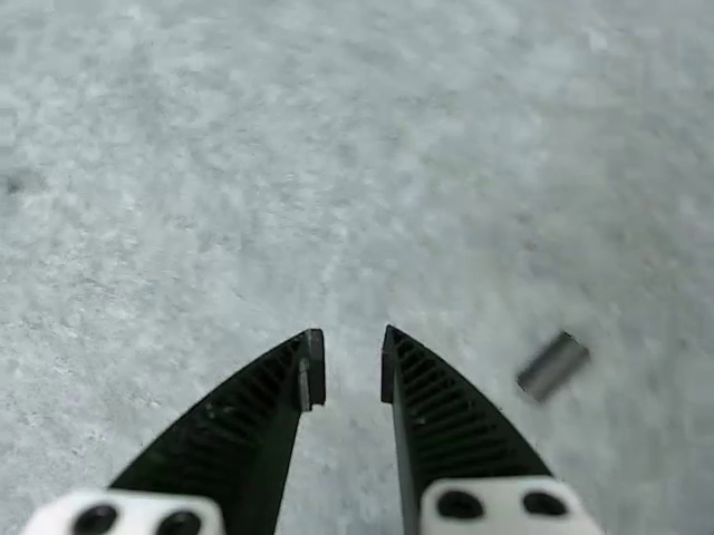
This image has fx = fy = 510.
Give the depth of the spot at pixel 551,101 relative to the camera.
~222mm
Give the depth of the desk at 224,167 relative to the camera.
~227mm
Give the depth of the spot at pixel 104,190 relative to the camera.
~229mm
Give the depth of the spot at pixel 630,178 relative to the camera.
~229mm
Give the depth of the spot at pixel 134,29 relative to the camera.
~216mm
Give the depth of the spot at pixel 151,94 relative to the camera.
~221mm
